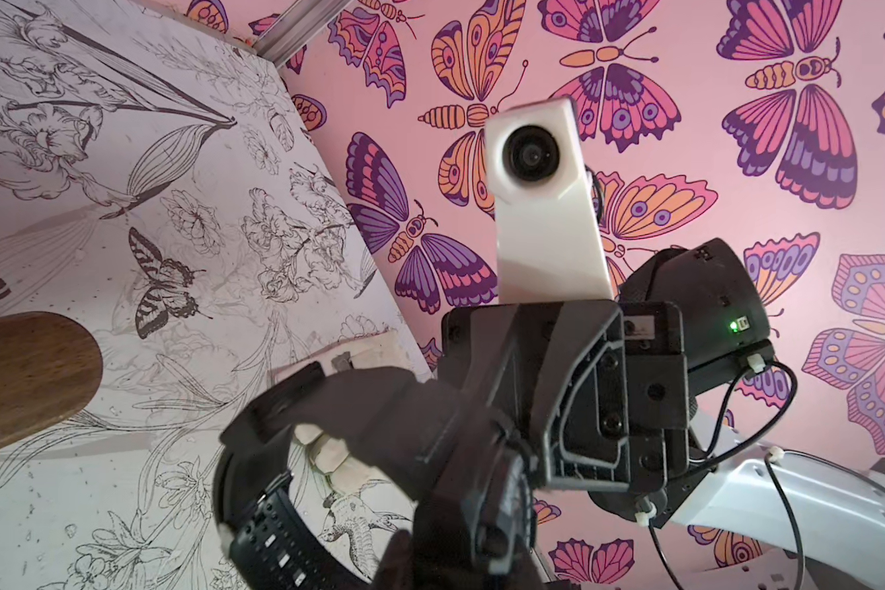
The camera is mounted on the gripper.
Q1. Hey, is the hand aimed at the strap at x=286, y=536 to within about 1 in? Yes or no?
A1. No.

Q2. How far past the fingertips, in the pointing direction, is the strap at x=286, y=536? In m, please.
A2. 0.022 m along the approach axis.

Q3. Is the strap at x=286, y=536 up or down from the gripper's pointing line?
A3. Move the gripper down.

